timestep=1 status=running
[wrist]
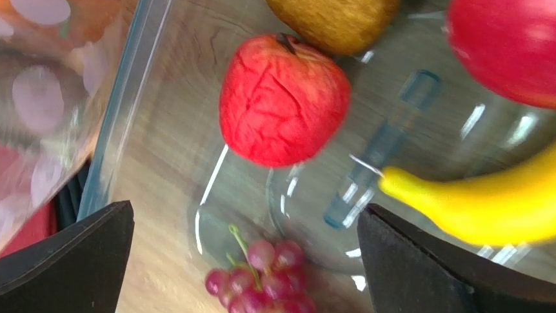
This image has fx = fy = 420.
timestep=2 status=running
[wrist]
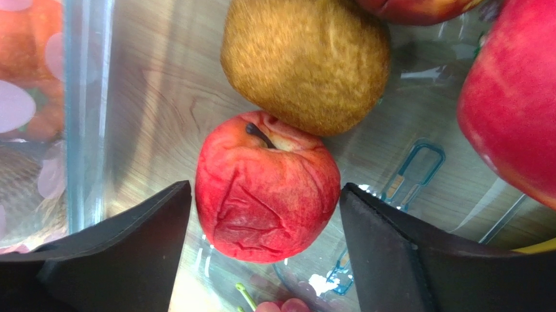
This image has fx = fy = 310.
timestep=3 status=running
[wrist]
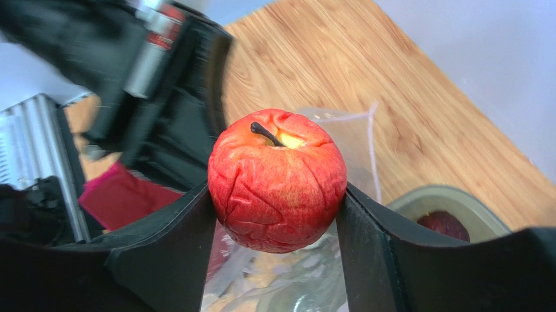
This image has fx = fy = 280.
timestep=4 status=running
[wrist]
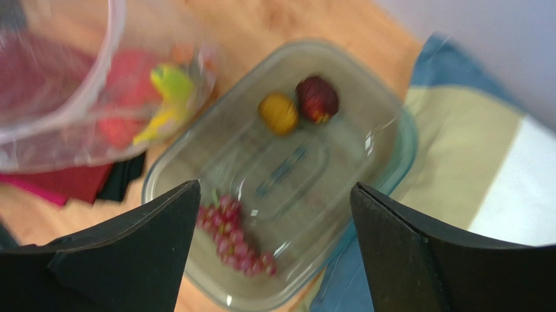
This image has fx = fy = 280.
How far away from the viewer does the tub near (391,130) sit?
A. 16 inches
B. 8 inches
A. 16 inches
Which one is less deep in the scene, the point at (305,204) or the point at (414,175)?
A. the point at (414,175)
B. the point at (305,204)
A. the point at (414,175)
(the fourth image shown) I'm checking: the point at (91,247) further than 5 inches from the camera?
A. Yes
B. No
B. No
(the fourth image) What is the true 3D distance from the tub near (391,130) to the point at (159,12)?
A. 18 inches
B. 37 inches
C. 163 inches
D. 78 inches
A. 18 inches
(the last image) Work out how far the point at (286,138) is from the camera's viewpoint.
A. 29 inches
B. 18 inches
B. 18 inches
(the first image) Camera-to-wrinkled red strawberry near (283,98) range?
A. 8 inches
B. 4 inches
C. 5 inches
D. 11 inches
A. 8 inches
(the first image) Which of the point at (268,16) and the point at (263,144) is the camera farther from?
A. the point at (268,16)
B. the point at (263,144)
A. the point at (268,16)
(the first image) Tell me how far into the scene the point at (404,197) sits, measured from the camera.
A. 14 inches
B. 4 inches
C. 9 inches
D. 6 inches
C. 9 inches
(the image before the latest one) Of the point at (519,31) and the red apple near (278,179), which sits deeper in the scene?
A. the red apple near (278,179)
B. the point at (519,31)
B. the point at (519,31)
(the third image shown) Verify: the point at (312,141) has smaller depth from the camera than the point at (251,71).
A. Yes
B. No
A. Yes
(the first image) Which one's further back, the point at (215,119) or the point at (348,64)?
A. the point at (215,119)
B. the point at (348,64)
A. the point at (215,119)
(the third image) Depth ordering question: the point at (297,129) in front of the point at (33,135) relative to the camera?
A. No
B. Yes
B. Yes
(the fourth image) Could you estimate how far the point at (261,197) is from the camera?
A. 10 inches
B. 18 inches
B. 18 inches
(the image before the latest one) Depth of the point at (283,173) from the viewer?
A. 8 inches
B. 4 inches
B. 4 inches
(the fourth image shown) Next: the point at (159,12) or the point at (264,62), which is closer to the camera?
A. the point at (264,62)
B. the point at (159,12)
A. the point at (264,62)
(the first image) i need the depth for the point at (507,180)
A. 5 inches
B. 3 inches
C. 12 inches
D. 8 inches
D. 8 inches
